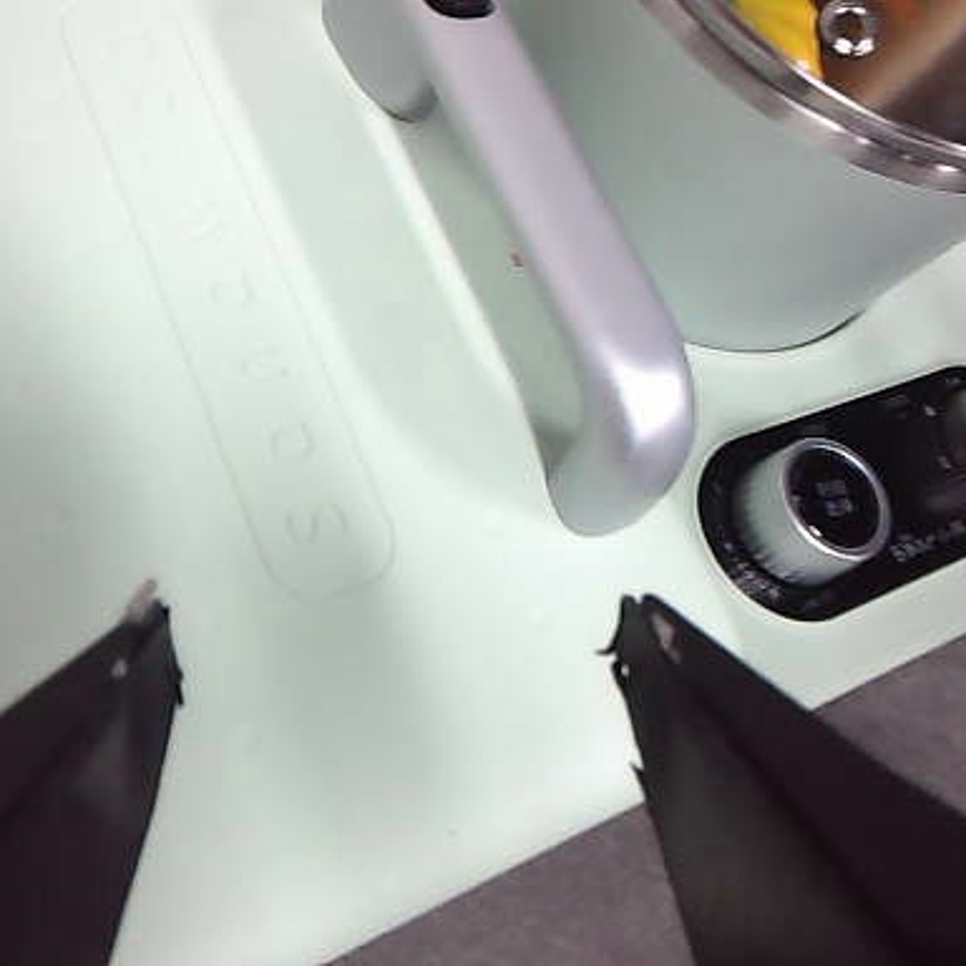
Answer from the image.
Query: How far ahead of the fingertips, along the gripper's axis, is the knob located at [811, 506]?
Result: Approximately 14.6 cm.
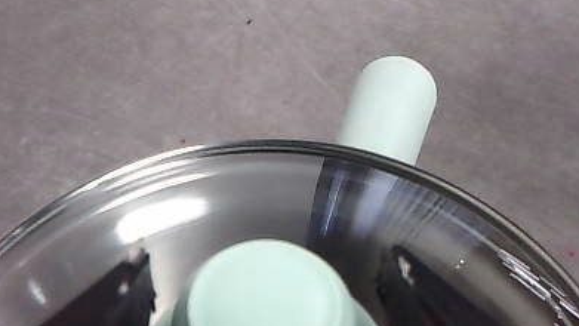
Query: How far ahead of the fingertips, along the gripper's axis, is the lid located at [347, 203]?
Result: Approximately 6.2 cm.
